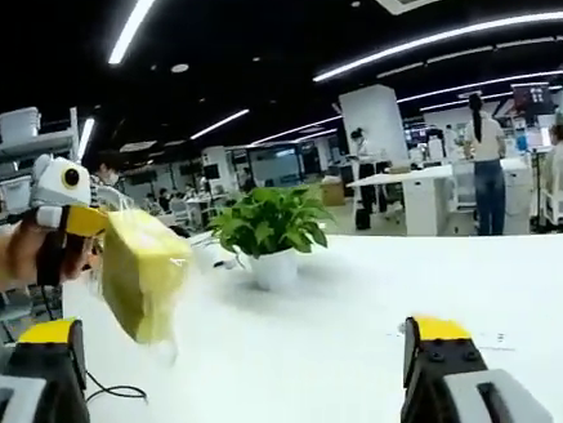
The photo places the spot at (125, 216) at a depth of 0.2 m.
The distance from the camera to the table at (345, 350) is 0.5 m.
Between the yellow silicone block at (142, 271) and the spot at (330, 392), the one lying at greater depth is the spot at (330, 392).
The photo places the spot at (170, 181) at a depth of 5.3 m.
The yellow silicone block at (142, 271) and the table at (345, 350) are 0.5 m apart.
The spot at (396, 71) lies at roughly 4.3 m from the camera.
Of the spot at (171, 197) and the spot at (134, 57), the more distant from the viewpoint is the spot at (171, 197).
